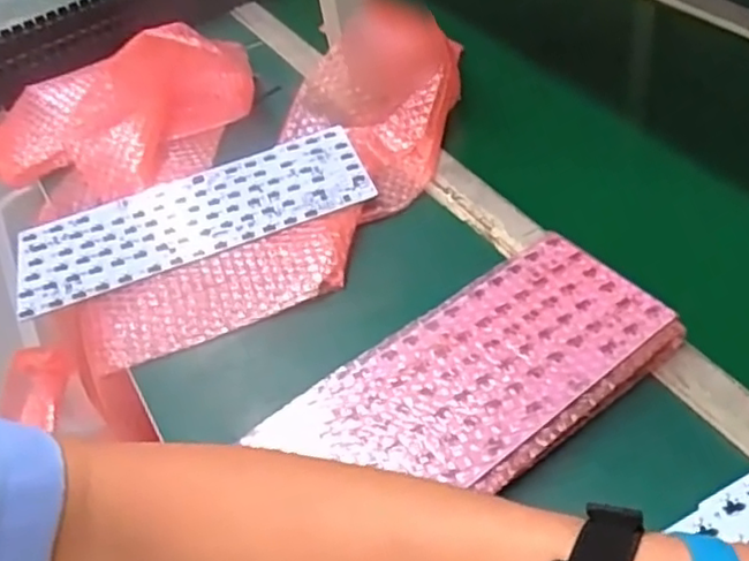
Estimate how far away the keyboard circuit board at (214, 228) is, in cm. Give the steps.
Edge pixels: (16, 280), (361, 160)
True span: about 33.1 cm
Span in pixels = sqrt((361 - 16)^2 + (280 - 160)^2) = 365 px
Focal length: about 740 px
Distance = focal length * true span / span in pixels = 740 * 33.1 / 365 = 67.1 cm
